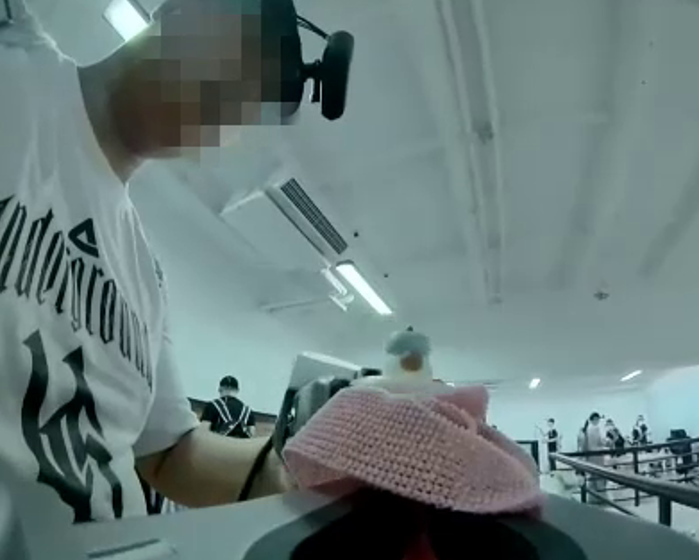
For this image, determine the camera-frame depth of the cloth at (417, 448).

0.07m.

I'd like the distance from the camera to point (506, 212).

2.71m.

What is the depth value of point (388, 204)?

2.89m.

